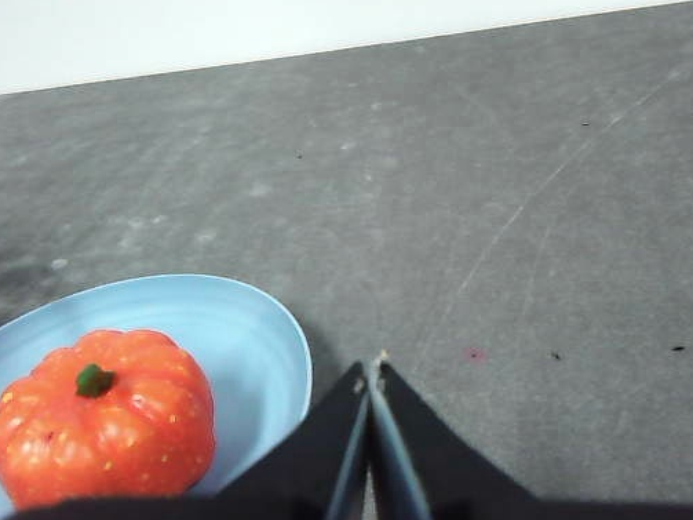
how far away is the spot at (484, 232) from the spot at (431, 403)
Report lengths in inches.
approximately 5.3 in
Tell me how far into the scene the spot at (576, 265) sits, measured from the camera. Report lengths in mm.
approximately 329 mm
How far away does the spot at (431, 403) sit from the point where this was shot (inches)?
approximately 10.7 in
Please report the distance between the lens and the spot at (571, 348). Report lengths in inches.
approximately 11.1 in
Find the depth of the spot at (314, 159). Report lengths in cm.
approximately 49.9 cm
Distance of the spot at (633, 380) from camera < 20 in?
yep
